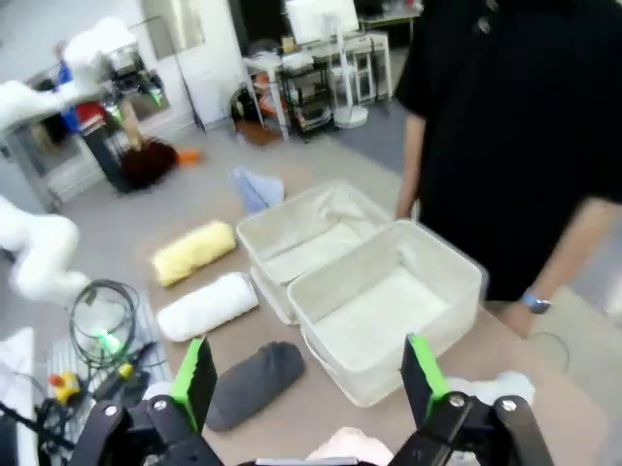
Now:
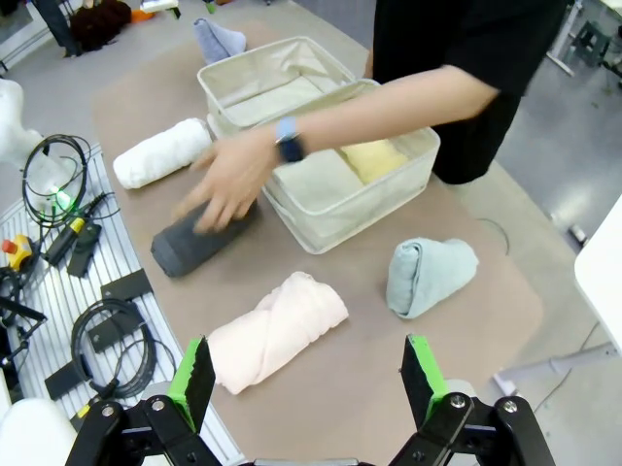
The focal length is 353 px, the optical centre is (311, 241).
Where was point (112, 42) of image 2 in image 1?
[159, 181]
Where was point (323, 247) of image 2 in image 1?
[371, 399]
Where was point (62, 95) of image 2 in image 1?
[114, 234]
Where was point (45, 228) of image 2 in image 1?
[93, 369]
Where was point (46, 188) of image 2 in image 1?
[94, 330]
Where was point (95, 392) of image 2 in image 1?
out of view
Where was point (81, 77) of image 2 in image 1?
[132, 217]
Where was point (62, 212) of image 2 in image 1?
[111, 355]
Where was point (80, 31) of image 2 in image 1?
[129, 170]
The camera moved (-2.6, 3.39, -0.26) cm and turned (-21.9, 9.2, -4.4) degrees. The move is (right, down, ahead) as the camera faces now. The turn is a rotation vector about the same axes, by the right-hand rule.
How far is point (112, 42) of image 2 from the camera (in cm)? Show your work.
Match in image 1: (159, 181)
Lens distortion: too large to triangulate
Depth by eye ≈ 253.0 cm
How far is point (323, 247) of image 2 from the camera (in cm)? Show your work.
Match in image 1: (371, 399)
Lens distortion: too large to triangulate
Depth by eye ≈ 60.7 cm
